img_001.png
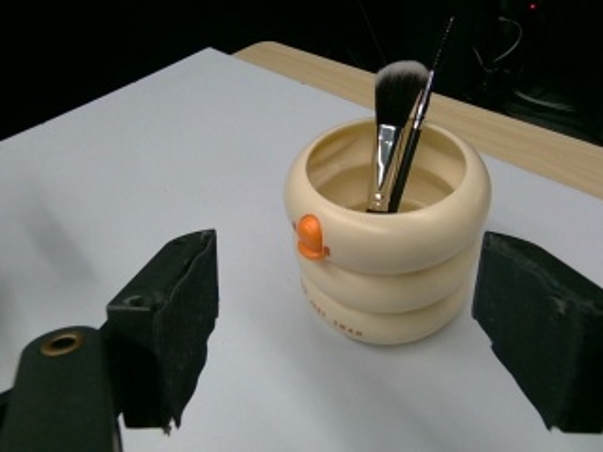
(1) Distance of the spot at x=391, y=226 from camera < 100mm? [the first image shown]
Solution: no
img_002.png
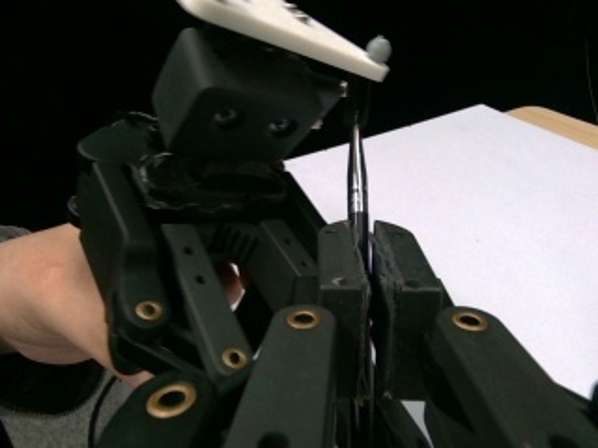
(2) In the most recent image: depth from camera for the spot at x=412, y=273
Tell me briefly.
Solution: Somewhere near 78mm.
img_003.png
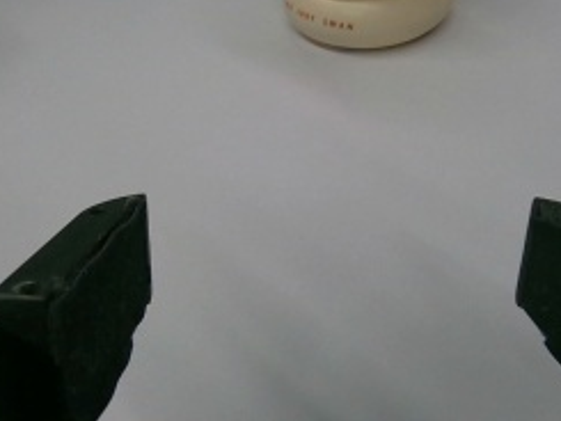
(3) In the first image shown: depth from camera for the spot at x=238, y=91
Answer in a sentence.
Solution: The camera is 490mm from the spot at x=238, y=91.
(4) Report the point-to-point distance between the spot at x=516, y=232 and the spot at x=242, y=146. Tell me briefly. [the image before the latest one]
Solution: Estimated: 291mm.
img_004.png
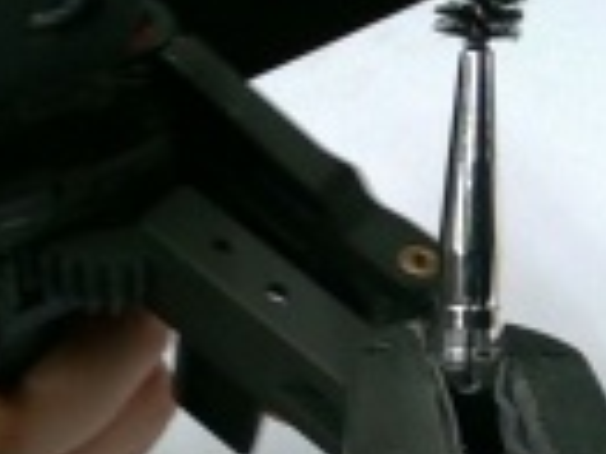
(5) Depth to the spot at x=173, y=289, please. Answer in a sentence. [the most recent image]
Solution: I'd say 139mm.
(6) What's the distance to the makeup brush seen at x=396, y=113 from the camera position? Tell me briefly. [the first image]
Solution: Estimated at 213mm.
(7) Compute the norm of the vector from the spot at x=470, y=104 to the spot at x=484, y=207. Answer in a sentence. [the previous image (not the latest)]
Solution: My estimate is 67mm.
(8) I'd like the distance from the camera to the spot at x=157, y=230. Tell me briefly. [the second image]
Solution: Around 121mm.
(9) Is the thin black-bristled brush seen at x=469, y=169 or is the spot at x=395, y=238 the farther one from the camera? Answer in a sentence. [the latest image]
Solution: The farther one is the spot at x=395, y=238.
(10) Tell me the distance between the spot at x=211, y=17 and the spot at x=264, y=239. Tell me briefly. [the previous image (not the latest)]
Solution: Roughly 197mm.
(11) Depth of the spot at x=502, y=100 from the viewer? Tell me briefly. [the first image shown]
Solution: Somewhere near 1553mm.
